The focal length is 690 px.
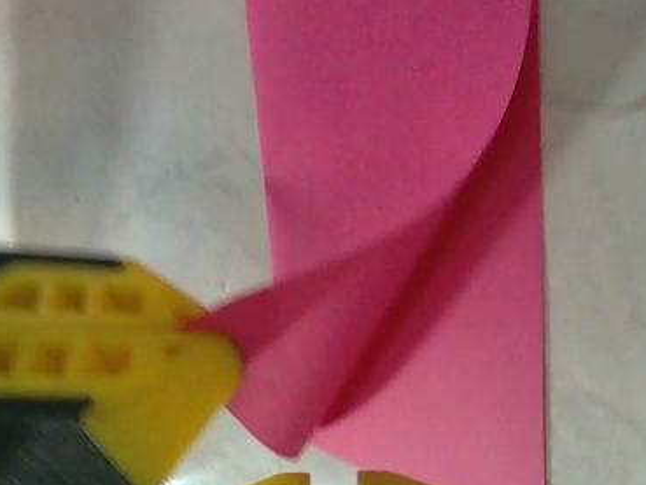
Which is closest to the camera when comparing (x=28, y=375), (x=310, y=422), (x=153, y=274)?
(x=28, y=375)

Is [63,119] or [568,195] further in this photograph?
[63,119]

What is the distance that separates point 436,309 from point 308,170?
0.06 metres

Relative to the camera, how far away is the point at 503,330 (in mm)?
156

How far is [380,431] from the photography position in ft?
0.64

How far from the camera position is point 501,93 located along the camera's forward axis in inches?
5.81

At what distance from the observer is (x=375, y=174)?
0.18 m

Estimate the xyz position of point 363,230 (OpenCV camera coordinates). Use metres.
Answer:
(0.011, -0.003, 0.187)

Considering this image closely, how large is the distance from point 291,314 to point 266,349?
0.01 m

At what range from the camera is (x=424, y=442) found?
181mm

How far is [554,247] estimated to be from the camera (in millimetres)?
144

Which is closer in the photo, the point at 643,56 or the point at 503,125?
the point at 643,56

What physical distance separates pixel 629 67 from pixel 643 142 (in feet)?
0.05

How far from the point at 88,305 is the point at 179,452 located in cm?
4.1

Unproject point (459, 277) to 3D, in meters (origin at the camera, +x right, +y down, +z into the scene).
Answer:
(0.033, 0.008, 0.164)

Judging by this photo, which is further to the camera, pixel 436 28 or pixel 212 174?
pixel 212 174

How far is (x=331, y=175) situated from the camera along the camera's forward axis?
19.4cm

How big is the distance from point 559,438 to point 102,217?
0.24m

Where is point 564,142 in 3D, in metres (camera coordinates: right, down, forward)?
(0.048, -0.020, 0.138)

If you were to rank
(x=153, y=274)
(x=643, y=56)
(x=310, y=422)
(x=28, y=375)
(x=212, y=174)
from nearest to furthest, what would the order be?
(x=643, y=56)
(x=28, y=375)
(x=153, y=274)
(x=310, y=422)
(x=212, y=174)

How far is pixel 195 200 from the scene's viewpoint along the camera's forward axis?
25.4 centimetres

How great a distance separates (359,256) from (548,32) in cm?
6.6

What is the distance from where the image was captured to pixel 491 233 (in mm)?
155
